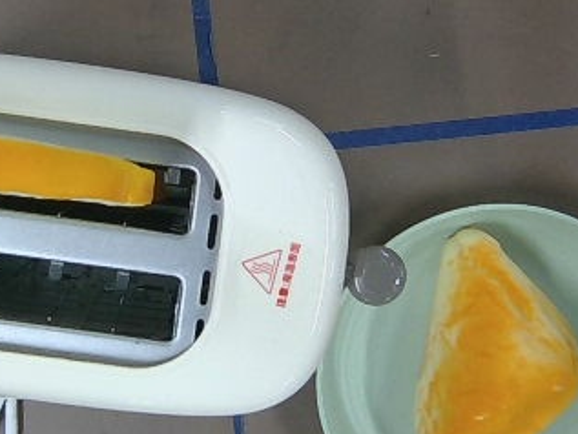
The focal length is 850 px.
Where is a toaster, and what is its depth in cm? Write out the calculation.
Pixel: (192, 305)
Endpoints: (37, 400), (77, 65)
Apparent span = √((77 − 37)² + (400 − 65)²) = 337 px
Physical span ≈ 12.9 cm
Depth = focal length × physical span / apparent span = 850 × 12.9 / 337 = 32.5 cm
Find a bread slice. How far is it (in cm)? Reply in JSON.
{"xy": [504, 371], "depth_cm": 44.2}
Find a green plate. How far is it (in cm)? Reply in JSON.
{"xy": [365, 383], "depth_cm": 49.1}
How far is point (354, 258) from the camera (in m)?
0.343
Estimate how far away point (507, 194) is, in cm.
48.2
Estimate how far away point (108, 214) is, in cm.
33.0
